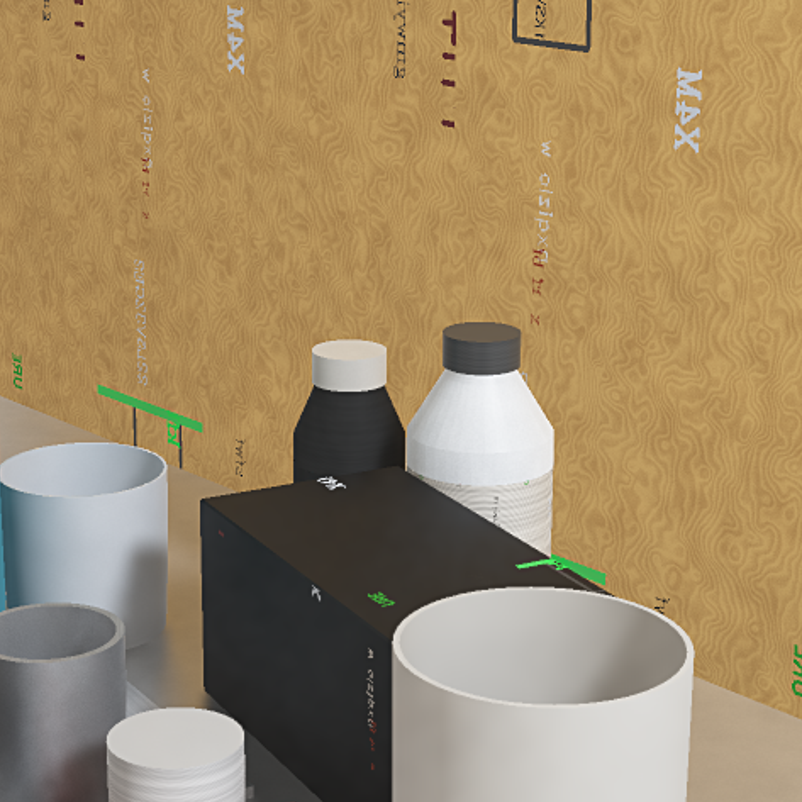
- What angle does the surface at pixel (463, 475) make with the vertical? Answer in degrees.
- 0°
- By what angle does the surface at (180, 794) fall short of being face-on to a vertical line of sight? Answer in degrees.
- 90°
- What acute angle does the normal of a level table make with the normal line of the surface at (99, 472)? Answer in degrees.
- 89°
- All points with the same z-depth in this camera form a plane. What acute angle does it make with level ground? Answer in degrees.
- 73°
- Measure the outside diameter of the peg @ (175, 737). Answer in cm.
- 4.1 centimeters
